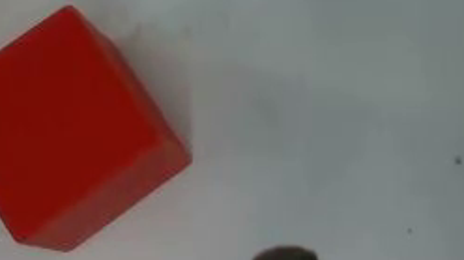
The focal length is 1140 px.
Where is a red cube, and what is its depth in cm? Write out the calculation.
Position in the image: (58, 131)
Opposite edges: (0, 51), (116, 216)
Size in the image = √((116 - 0)² + (216 - 51)²) = 202 px
Actual size ≈ 6.1 cm
Depth = focal length × actual size / size in the image = 1140 × 6.1 / 202 = 34.4 cm
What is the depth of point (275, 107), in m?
0.37
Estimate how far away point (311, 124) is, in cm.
36.9
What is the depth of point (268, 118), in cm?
37.0
